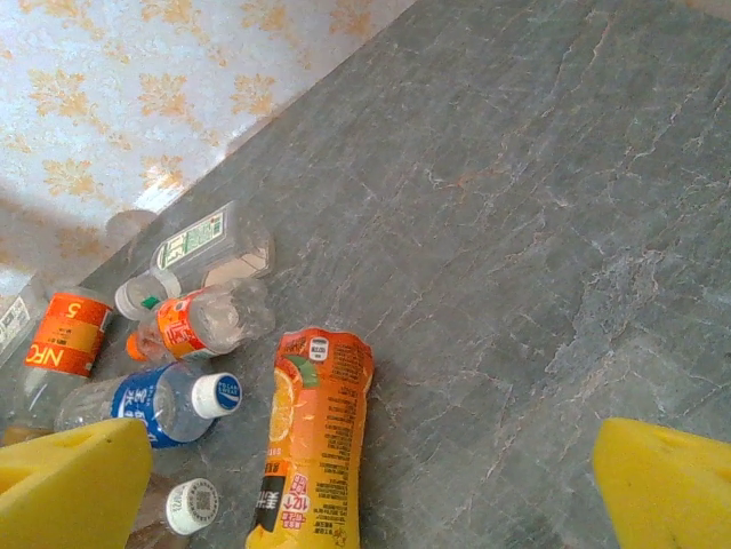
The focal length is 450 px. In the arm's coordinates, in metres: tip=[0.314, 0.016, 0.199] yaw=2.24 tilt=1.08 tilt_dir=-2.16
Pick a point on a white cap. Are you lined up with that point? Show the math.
White cap: at (191, 506)
Spot straight below the gripper: (546, 499)
Offset right in the picture: about -0.208 m
Offset up in the picture: about 0.000 m
Picture right, in the arm's axes = (cos(yaw), sin(yaw)) = (cos(2.24), sin(2.24)) = (-0.620, 0.784)
Picture up, in the arm's axes = (-sin(yaw), cos(yaw)) = (-0.784, -0.620)
Move = offset right * picture right + offset up * picture up = -0.208 * (-0.620, 0.784) + 0.000 * (-0.784, -0.620) = (0.129, -0.163) m
Target = tip + move = (0.314, 0.016) + (0.129, -0.163) = (0.443, -0.147) m
Distance to move = sqrt(0.129^2 + (-0.163)^2) = 0.208 m
Lined up (within 0.02 m)? 0.208 >= 0.02, so no
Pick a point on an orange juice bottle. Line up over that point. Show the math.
Orange juice bottle: at (323, 368)
Spot straight below the gripper: (546, 499)
Offset right in the picture: about -0.103 m
Offset up in the picture: about 0.070 m
Picture right, in the arm's axes = (cos(yaw), sin(yaw)) = (cos(2.24), sin(2.24)) = (-0.620, 0.784)
Picture up, in the arm's axes = (-sin(yaw), cos(yaw)) = (-0.784, -0.620)
Move = offset right * picture right + offset up * picture up = -0.103 * (-0.620, 0.784) + 0.070 * (-0.784, -0.620) = (0.009, -0.124) m
Target = tip + move = (0.314, 0.016) + (0.009, -0.124) = (0.323, -0.108) m
Distance to move = sqrt(0.009^2 + (-0.124)^2) = 0.124 m
Already lined up (within 0.02 m)? 0.124 >= 0.02, so no
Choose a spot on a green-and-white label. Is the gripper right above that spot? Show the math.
Green-and-white label: at (189, 240)
Spot straight below the gripper: (546, 499)
Offset right in the picture: about -0.249 m
Offset up in the picture: about 0.207 m
Picture right, in the arm's axes = (cos(yaw), sin(yaw)) = (cos(2.24), sin(2.24)) = (-0.620, 0.784)
Picture up, in the arm's axes = (-sin(yaw), cos(yaw)) = (-0.784, -0.620)
Move = offset right * picture right + offset up * picture up = -0.249 * (-0.620, 0.784) + 0.207 * (-0.784, -0.620) = (-0.008, -0.324) m
Target = tip + move = (0.314, 0.016) + (-0.008, -0.324) = (0.306, -0.308) m
Distance to move = sqrt((-0.008)^2 + (-0.324)^2) = 0.324 m
Lined up (within 0.02 m)? 0.324 >= 0.02, so no
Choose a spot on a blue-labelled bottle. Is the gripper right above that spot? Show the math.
Blue-labelled bottle: at (176, 399)
Spot straight below the gripper: (546, 499)
Offset right in the picture: about -0.233 m
Offset up in the picture: about 0.068 m
Picture right, in the arm's axes = (cos(yaw), sin(yaw)) = (cos(2.24), sin(2.24)) = (-0.620, 0.784)
Picture up, in the arm's axes = (-sin(yaw), cos(yaw)) = (-0.784, -0.620)
Move = offset right * picture right + offset up * picture up = -0.233 * (-0.620, 0.784) + 0.068 * (-0.784, -0.620) = (0.091, -0.225) m
Target = tip + move = (0.314, 0.016) + (0.091, -0.225) = (0.405, -0.209) m
Distance to move = sqrt(0.091^2 + (-0.225)^2) = 0.243 m
Lined up (within 0.02 m)? 0.243 >= 0.02, so no
